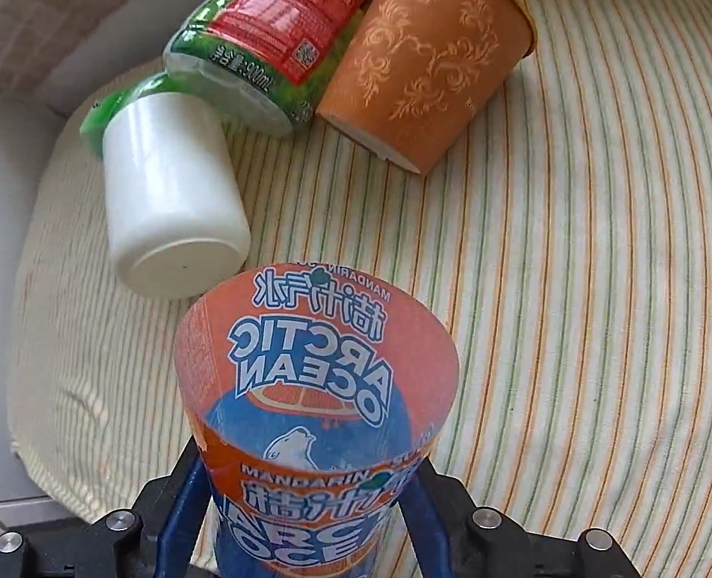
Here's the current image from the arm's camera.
estimated depth of the point at x=352, y=148: 19.4cm
estimated depth of the point at x=156, y=212: 15.1cm
estimated depth of the point at x=5, y=375: 37.9cm
estimated depth of the point at x=194, y=459: 8.9cm
estimated depth of the point at x=344, y=315: 8.7cm
estimated depth of the point at x=184, y=13: 30.8cm
lens-to-point at x=70, y=51 distance: 32.4cm
line length the point at x=194, y=459 to the point at x=344, y=315: 5.4cm
